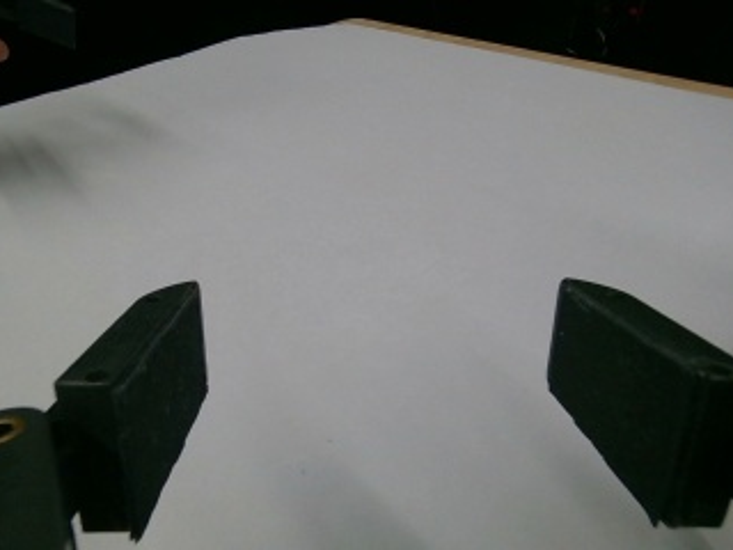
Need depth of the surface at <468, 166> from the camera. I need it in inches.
~11.7 inches
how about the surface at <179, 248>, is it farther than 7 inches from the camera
yes
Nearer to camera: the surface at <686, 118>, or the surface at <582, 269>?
the surface at <582, 269>
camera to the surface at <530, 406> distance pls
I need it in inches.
~6.7 inches
